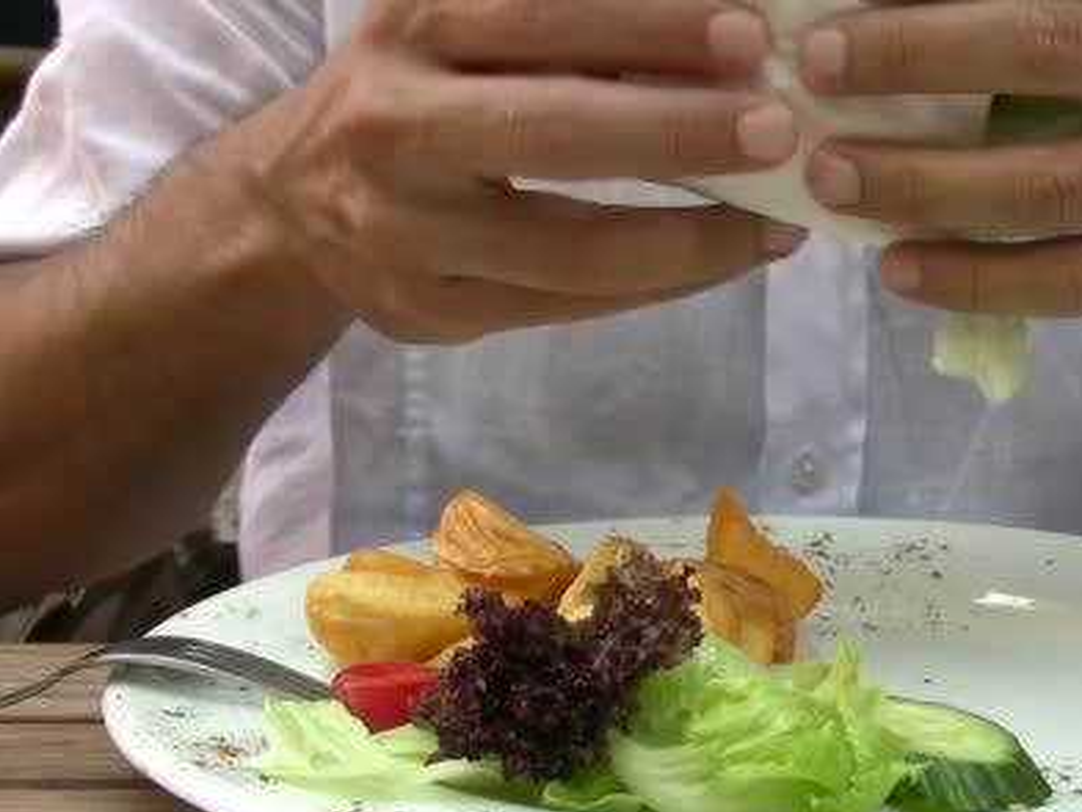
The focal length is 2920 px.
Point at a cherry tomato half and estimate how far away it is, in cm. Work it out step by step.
Location: (382, 691)
Edge pixels: (338, 700), (434, 680)
Span in pixels = √((434 − 338)² + (700 − 680)²) = 98 px
True span ≈ 2.3 cm
Depth = focal length × true span ÷ span in pixels = 2920 × 2.3 ÷ 98 = 68.5 cm
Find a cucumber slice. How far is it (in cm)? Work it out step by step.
Location: (961, 763)
Edge pixels: (881, 719), (1044, 799)
Span in pixels = √((1044 − 881)² + (799 − 719)²) = 182 px
True span ≈ 4.0 cm
Depth = focal length × true span ÷ span in pixels = 2920 × 4.0 ÷ 182 = 64.2 cm
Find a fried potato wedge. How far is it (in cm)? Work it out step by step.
Location: (385, 617)
Edge pixels: (307, 614), (465, 617)
Span in pixels = √((465 − 307)² + (617 − 614)²) = 158 px
True span ≈ 3.9 cm
Depth = focal length × true span ÷ span in pixels = 2920 × 3.9 ÷ 158 = 72.1 cm
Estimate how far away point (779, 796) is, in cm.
63.3
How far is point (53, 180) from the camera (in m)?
0.96
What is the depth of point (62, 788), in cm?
67.2
